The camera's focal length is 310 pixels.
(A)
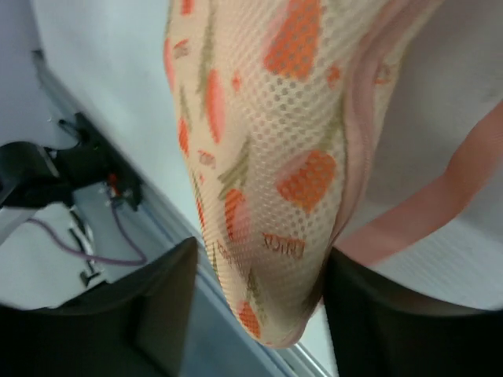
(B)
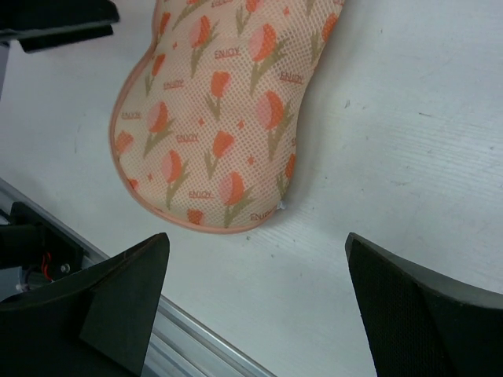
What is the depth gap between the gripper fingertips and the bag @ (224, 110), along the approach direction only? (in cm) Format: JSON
{"estimate_cm": 13.2}

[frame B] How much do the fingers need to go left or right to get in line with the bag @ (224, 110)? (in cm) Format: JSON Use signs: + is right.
{"right_cm": -2.6}

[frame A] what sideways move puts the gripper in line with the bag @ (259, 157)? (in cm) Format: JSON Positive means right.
{"right_cm": 0.2}

